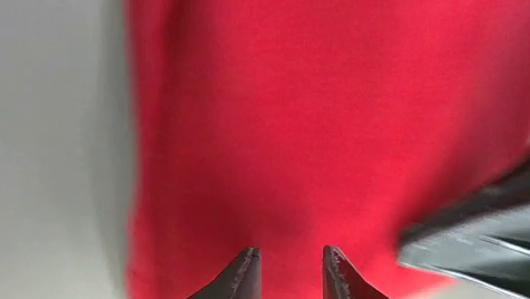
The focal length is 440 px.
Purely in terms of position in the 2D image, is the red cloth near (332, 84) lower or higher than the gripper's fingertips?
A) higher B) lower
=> A
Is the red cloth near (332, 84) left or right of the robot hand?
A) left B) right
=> B
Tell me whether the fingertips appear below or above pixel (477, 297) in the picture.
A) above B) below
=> A
